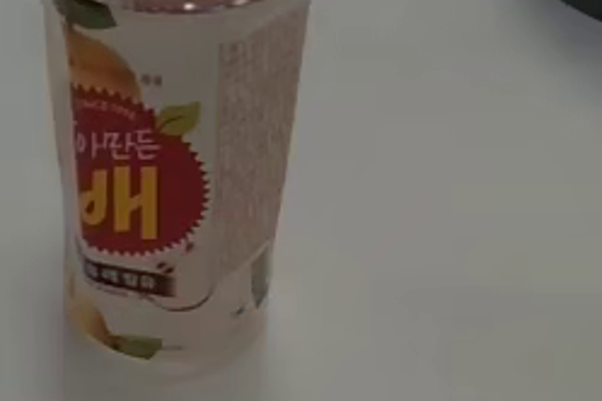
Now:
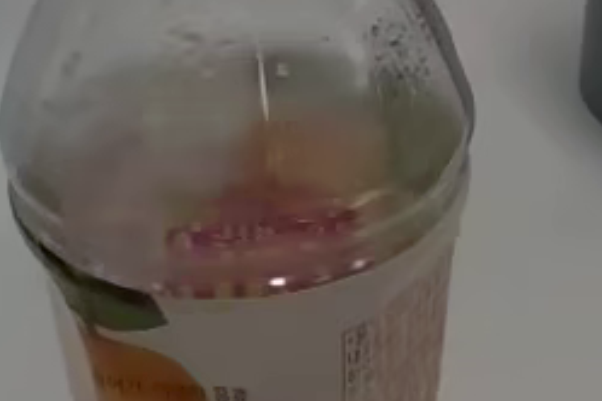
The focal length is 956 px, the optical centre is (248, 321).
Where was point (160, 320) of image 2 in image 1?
[112, 24]
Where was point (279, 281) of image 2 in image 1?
[188, 6]
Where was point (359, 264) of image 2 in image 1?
[237, 2]
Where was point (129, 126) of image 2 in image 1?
out of view
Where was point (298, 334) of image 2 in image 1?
[194, 43]
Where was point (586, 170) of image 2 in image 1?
out of view
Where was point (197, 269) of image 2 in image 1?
out of view
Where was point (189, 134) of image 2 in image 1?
out of view
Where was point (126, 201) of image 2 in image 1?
out of view
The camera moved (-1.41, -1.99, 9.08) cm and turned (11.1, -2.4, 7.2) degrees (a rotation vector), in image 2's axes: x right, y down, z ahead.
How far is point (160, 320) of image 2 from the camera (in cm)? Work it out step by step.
In image 1: (112, 24)
Lens distortion: small
Corrected for the turn = (112, 24) rotated by (-11.1, 2.4, -7.2) degrees = (134, 234)
Parallax in y = 234 - 320 = -86 px
Pixels from centre = 234 - 321 = -87 px
Depth = (focal length * move down - pixels from centre * move ahead) / parallax = (956 * (-1.99) - (-87) * 9.08) / (-86) = (-1902.44 - (-789.96)) / (-86) = -1112.48 / (-86) = 12.9 cm
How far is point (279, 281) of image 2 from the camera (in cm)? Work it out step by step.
In image 1: (188, 6)
Lens distortion: small
Corrected for the turn = (188, 6) rotated by (-11.1, 2.4, -7.2) degrees = (204, 208)
Parallax in x = 204 - 279 = -75 px
Pixels from centre = 204 - 248 = -44 px
Depth = (focal length * move right - pixels from centre * move ahead) / parallax = (956 * (-1.41) - (-44) * 9.08) / (-75) = (-1347.96 - (-399.52)) / (-75) = -948.44 / (-75) = 12.6 cm
